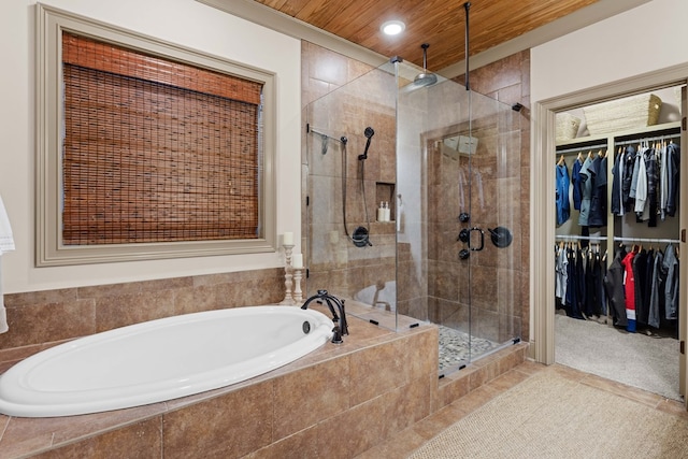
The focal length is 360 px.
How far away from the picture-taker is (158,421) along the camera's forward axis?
1.16 meters

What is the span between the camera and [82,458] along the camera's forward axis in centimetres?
104

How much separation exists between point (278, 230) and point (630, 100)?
3494mm

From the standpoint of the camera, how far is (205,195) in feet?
7.64

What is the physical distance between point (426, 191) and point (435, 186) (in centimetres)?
13

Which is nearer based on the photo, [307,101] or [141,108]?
[141,108]

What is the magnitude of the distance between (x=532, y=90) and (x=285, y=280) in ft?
7.96

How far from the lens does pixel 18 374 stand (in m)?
1.34

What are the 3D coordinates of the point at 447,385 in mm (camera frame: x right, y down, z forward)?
(624, 938, 2141)

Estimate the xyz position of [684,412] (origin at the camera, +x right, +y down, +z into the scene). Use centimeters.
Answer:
(199, 107, 208)

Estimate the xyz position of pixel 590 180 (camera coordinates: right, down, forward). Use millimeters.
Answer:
(2680, -537, 3865)

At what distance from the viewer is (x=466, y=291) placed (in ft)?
9.37

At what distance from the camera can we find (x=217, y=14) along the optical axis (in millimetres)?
2307

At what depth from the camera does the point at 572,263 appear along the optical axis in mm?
4035

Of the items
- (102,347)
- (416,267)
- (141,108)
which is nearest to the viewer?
(102,347)

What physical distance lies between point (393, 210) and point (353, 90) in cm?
96

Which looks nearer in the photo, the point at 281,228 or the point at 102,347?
the point at 102,347

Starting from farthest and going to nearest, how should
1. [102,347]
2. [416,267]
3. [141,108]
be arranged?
1. [416,267]
2. [141,108]
3. [102,347]

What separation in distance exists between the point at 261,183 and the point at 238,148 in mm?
282

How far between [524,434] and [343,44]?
295cm

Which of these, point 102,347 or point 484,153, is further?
point 484,153

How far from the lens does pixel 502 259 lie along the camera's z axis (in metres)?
2.90

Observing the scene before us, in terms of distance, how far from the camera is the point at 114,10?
196 cm
